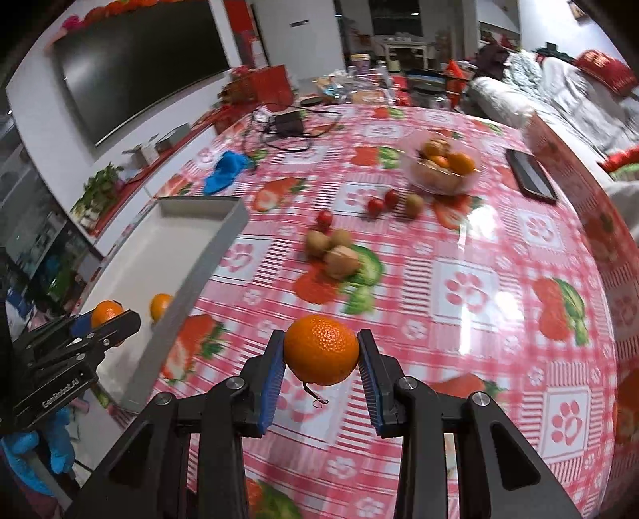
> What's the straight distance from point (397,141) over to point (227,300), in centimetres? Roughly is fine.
39 cm
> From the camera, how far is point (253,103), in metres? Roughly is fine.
1.93 m
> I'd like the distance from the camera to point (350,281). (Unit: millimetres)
233 mm
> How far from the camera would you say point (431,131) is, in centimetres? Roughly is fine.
42 cm
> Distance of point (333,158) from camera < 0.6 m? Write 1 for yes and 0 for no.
1
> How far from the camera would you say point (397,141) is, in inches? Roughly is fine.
16 in
